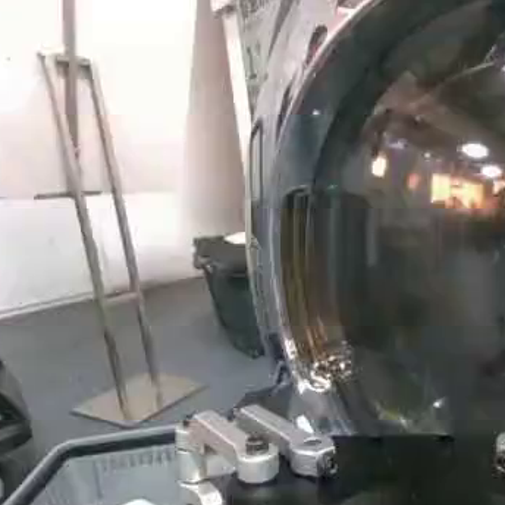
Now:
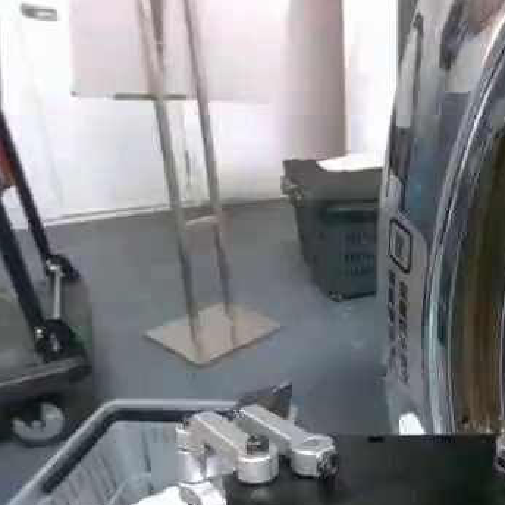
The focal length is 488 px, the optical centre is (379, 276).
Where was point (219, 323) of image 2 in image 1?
[145, 391]
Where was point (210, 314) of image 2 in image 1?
[136, 385]
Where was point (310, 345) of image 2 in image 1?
[233, 396]
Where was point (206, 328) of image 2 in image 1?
[133, 396]
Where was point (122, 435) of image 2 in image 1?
[76, 469]
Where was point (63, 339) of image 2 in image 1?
[3, 410]
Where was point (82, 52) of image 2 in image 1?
[6, 161]
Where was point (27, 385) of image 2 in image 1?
out of view
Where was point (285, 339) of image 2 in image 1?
[210, 395]
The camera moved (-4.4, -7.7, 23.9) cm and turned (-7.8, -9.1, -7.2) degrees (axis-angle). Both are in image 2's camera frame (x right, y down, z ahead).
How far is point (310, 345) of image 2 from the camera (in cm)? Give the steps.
In image 1: (233, 396)
Lens distortion: small
Without the rotation = (233, 396) rotated by (7.8, 9.1, 7.2) degrees = (307, 311)
Disparity in y = 311 - 345 = -34 px
Pixels from centre = 311 - 276 = 35 px
Depth = (focal length × move down - pixels from centre × move ahead) / disparity = (488 × (-7.7) - 35 × 23.9) / (-34) = (-3757.6 - 836.5) / (-34) = -4594.1 / (-34) = 135.1 cm
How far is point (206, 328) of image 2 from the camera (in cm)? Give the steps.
In image 1: (133, 396)
Lens distortion: small
Without the rotation = (133, 396) rotated by (7.8, 9.1, 7.2) degrees = (219, 298)
Disparity in y = 298 - 328 = -30 px
Pixels from centre = 298 - 276 = 22 px
Depth = (focal length × move down - pixels from centre × move ahead) / disparity = (488 × (-7.7) - 22 × 23.9) / (-30) = (-3757.6 - 525.8) / (-30) = -4283.4 / (-30) = 142.8 cm
